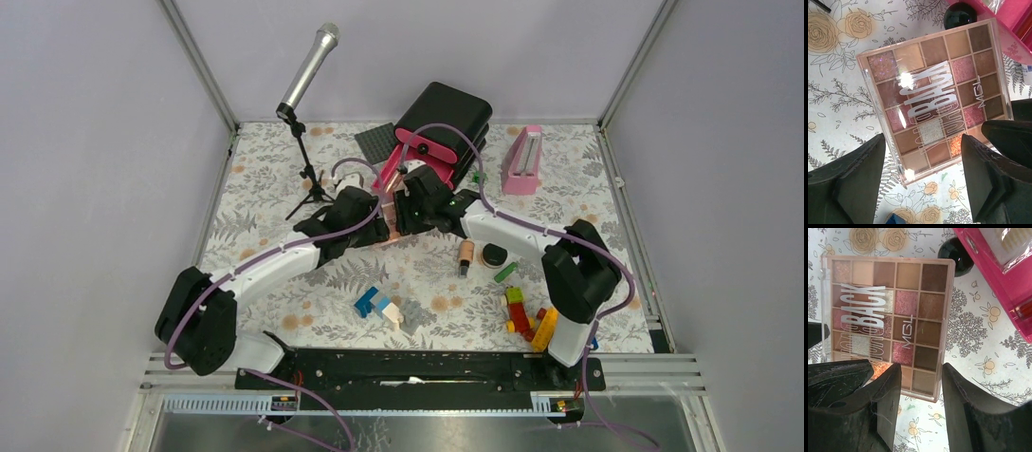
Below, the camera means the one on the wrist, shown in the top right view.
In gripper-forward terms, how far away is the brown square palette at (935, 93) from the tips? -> ~1.1 inches.
